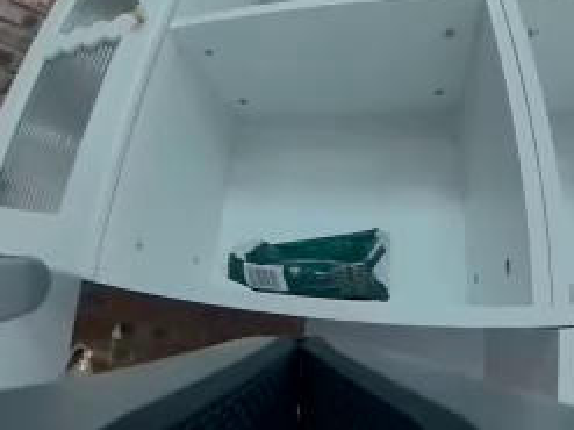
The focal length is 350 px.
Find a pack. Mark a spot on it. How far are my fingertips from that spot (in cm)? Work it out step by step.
Where the fingertips would meet: at (281, 331), depth ~ 10.7 cm
Pack: at (312, 263), depth ~ 29.8 cm
Forward = object depth - fingertip depth = 29.8 - 10.7 = 19.1 cm
Right of the fingertips ~ 1.5 cm
Down from the fingertips ~ 3.2 cm
Distance = sqrt(forward**2 + right**2 + down**2) = sqrt(19.1**2 + 1.5**2 + 3.2**2) = 19.4 cm
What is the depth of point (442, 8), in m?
0.34
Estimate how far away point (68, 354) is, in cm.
52.7
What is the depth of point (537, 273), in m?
0.22
